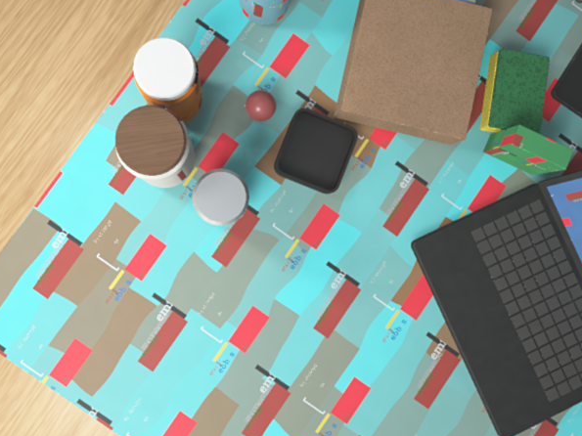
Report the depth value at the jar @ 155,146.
52.0 cm

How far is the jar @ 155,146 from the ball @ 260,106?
18.1 cm

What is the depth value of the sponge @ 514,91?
71.4 cm

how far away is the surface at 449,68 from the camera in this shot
68.3 cm

